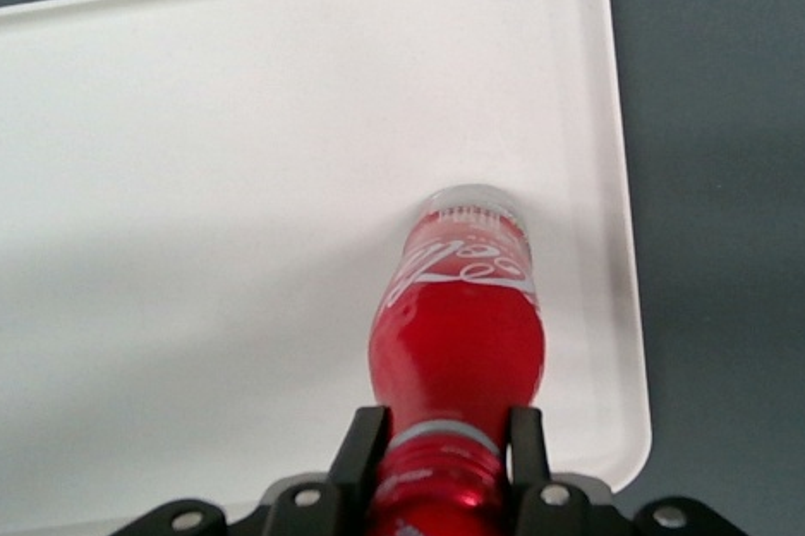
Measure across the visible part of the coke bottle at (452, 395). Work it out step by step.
Real size ≈ 3.9 cm
Edge pixels: (377, 394), (531, 398)
Size in the image = √((531 − 377)² + (398 − 394)²) = 154 px
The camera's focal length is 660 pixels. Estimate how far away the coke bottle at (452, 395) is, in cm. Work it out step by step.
Depth = focal length × real size ÷ size in the image = 660 × 3.9 ÷ 154 = 16.7 cm
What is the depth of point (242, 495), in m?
0.334
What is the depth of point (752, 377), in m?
0.324
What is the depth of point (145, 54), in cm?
27.9
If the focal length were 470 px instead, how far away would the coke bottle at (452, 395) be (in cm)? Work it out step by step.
Depth = focal length × real size ÷ size in the image = 470 × 3.9 ÷ 154 = 11.9 cm
